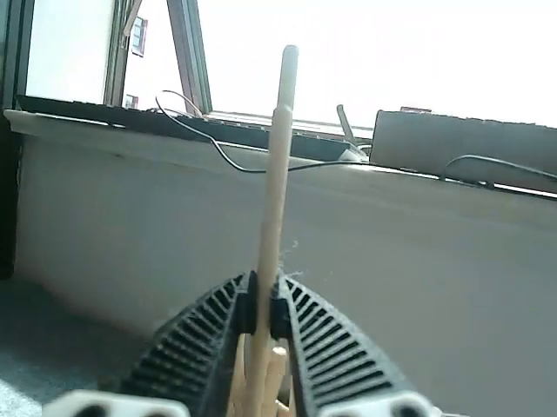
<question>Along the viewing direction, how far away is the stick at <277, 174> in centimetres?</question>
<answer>12 cm.</answer>
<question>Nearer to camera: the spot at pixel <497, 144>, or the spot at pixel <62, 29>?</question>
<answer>The spot at pixel <497, 144>.</answer>
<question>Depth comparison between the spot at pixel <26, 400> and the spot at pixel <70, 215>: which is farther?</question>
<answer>The spot at pixel <70, 215>.</answer>
